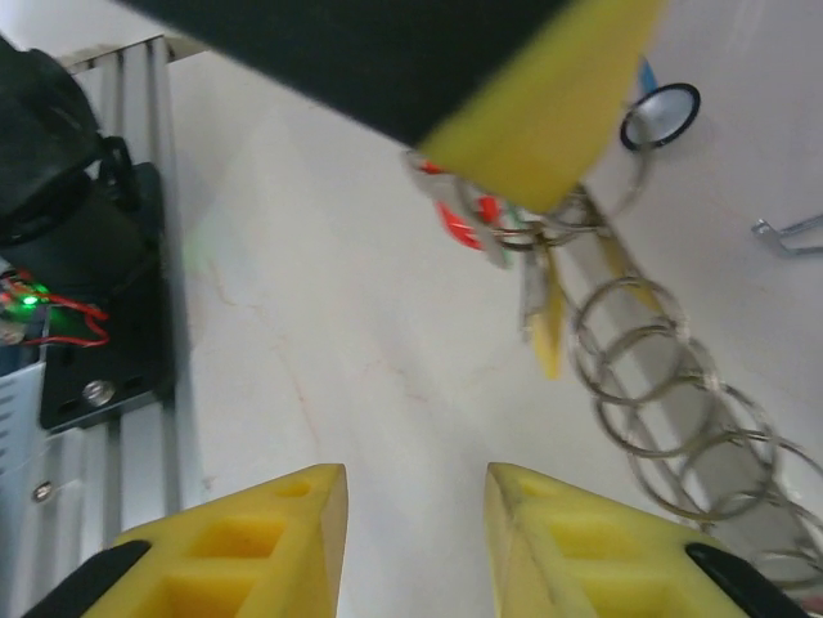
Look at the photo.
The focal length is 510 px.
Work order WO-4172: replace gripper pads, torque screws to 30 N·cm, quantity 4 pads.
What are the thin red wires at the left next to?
A small glowing green light
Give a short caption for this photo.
Yellow gripper jaws above a white surface
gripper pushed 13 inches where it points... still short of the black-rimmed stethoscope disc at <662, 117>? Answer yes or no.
no
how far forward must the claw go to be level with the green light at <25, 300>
7.1 inches
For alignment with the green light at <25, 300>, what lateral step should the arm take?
left by 8.6 inches
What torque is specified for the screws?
The screws should be torqued to 30 N·cm.
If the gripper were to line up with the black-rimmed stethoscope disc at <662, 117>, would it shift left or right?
right
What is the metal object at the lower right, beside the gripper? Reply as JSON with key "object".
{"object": "coil of wire rings"}
